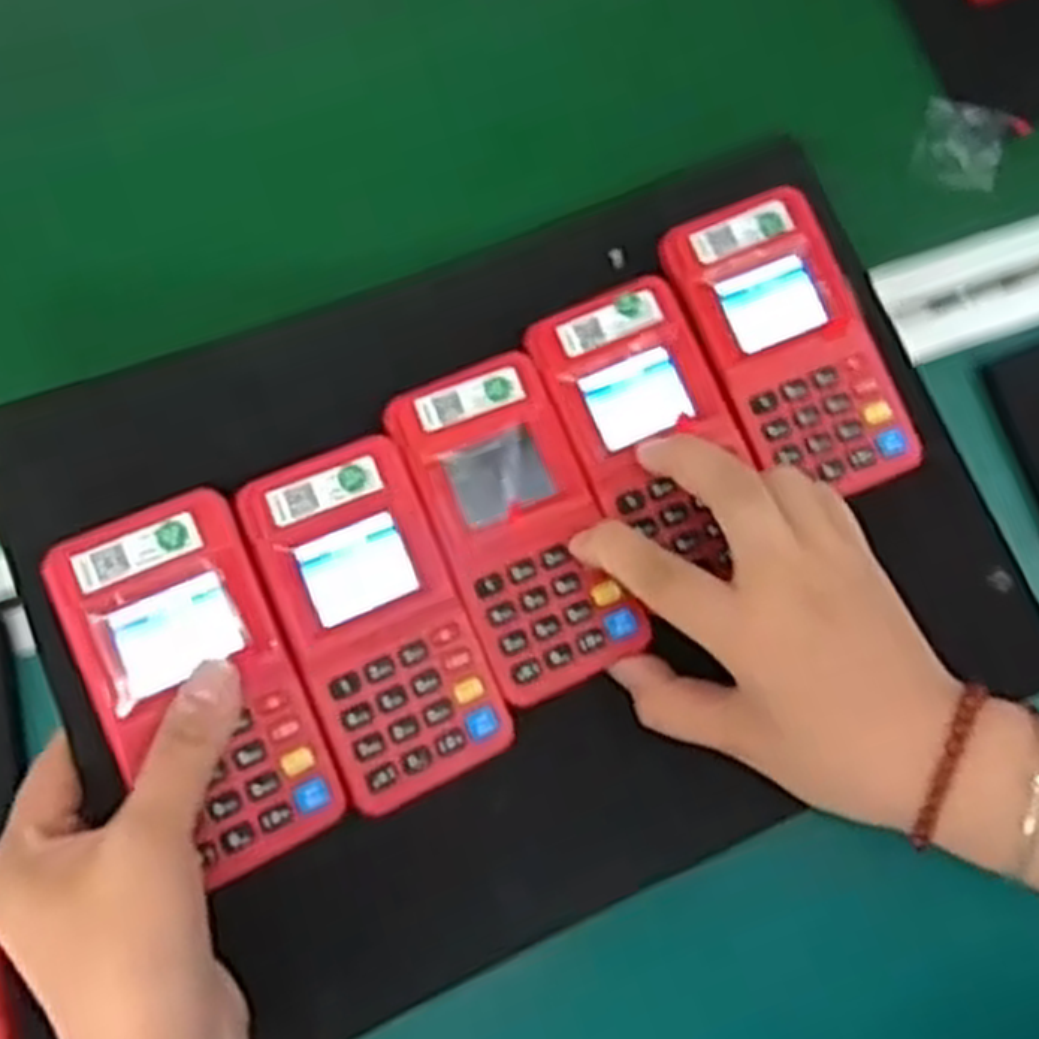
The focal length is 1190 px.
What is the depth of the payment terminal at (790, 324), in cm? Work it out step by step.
Opposite edges: (725, 209), (863, 492)
True size ≈ 12.7 cm
Size in pixels = √((863 − 725)² + (492 − 209)²) = 315 px
Distance from the camera = focal length × true size / size in pixels = 1190 × 12.7 / 315 = 48.0 cm
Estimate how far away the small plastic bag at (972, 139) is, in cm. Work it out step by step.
Opposite edges: (925, 106), (1032, 134)
True size ≈ 4.8 cm
Size in pixels = √((1032 − 925)² + (134 − 106)²) = 111 px
Distance from the camera = focal length × true size / size in pixels = 1190 × 4.8 / 111 = 51.5 cm
